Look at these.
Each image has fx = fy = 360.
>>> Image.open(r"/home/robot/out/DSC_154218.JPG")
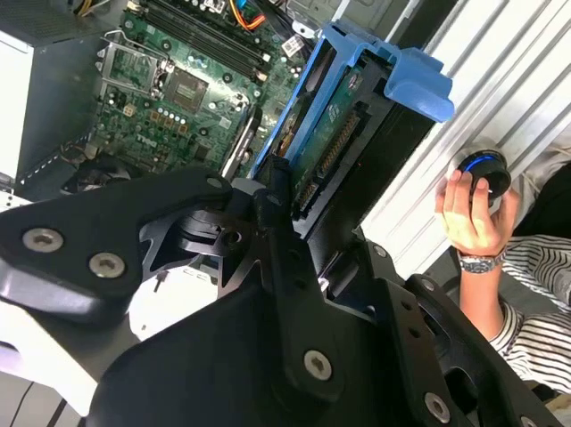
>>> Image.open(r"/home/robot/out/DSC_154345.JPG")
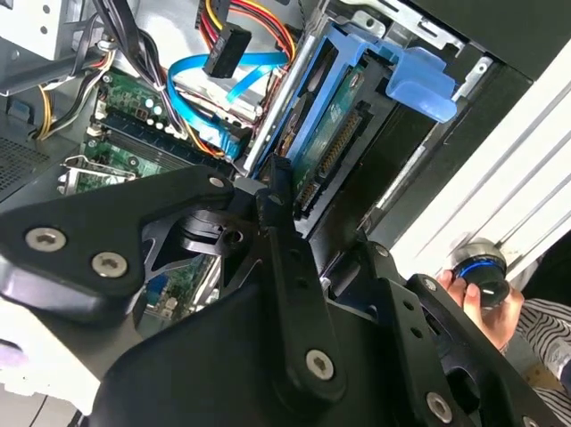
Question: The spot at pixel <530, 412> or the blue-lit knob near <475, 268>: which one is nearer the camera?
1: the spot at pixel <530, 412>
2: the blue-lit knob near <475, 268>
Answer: 1

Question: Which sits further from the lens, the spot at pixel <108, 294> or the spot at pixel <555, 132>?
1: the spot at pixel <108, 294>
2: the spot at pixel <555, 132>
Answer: 2

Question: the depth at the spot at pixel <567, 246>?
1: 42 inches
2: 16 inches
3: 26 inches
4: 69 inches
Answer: 3

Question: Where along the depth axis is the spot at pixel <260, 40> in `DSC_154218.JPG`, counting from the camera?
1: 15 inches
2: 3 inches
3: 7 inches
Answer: 1

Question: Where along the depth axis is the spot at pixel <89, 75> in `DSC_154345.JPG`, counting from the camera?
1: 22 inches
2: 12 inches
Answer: 2

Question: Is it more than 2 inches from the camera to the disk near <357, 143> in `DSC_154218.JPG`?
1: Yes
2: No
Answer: 1

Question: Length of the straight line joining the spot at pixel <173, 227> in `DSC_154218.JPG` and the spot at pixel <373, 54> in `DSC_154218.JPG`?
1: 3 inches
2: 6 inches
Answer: 1

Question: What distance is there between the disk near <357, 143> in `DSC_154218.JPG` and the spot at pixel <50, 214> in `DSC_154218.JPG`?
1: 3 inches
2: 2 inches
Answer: 1

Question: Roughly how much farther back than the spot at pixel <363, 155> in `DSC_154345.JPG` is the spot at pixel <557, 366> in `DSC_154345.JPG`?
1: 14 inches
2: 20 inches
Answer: 2

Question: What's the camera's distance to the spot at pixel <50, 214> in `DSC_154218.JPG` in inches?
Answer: 3 inches

